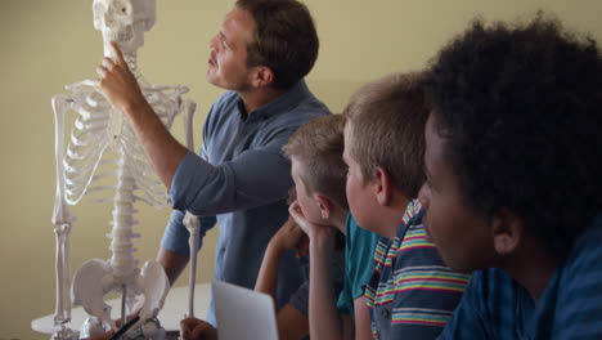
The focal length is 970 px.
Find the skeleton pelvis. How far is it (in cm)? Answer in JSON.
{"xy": [107, 282], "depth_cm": 256.5}
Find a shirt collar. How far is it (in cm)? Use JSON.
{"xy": [279, 102], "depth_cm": 254.5}
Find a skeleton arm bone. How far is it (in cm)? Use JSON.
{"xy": [62, 217], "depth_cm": 264.6}
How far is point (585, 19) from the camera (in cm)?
335.2
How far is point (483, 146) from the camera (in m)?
1.533
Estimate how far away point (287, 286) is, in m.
2.469
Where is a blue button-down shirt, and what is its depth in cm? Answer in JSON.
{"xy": [242, 184], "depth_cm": 236.0}
